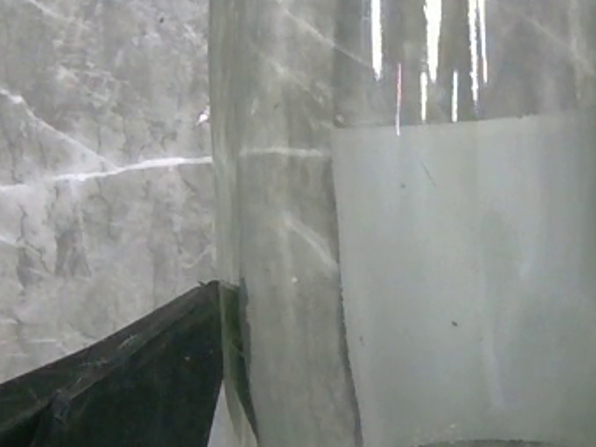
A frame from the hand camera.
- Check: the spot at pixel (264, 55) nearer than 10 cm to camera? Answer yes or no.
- No
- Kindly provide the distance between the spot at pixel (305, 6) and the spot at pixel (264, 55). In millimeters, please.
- 17 mm
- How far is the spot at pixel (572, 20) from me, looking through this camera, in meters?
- 0.180 m
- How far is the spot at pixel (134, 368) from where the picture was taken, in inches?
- 4.5 in
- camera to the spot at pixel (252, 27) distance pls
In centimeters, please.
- 20.1 cm
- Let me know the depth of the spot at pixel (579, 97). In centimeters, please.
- 18.0 cm
